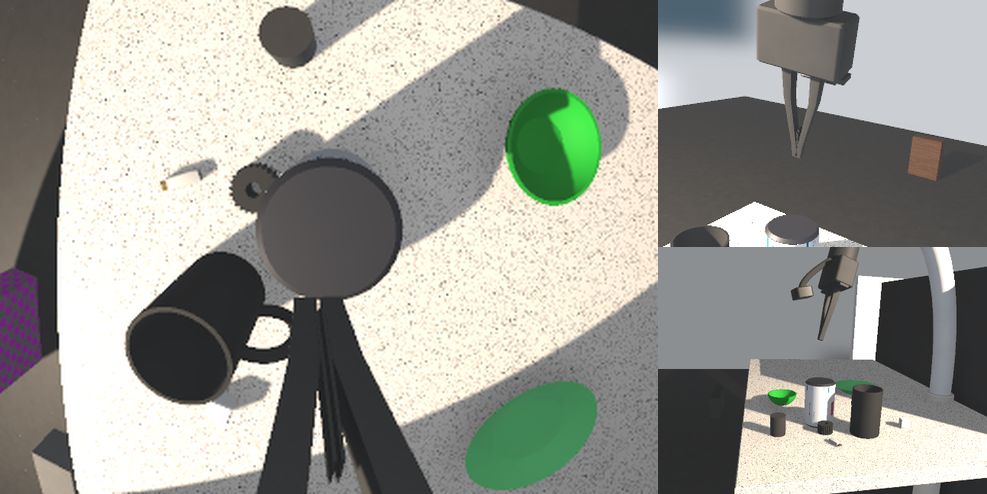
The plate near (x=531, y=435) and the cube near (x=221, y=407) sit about 31.4 cm from each other.
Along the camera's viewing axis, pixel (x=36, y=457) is 134.5 cm out.
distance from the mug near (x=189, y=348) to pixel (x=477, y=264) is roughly 23.4 cm
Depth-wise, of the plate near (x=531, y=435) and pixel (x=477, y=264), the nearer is pixel (x=477, y=264).
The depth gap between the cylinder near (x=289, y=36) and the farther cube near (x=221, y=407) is 10.7 cm.
